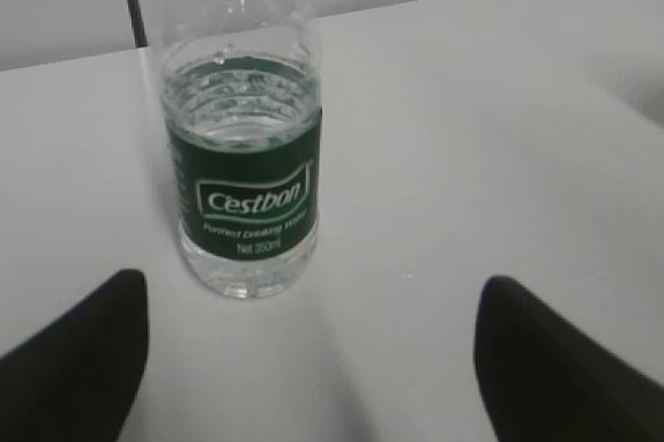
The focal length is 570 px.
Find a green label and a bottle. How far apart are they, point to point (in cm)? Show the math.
Green label: at (246, 202), depth ≈ 19.7 cm
Bottle: at (233, 89), depth ≈ 18.5 cm
Difference across the image ≈ 3.8 cm
Depth difference = 19.7 − 18.5 = 1.2 cm
Total distance = √(difference across the image² + depth difference²) = √(3.8² + 1.2²) = 4.0 cm
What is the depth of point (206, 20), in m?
0.442
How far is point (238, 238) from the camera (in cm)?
20.8
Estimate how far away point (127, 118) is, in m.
0.345
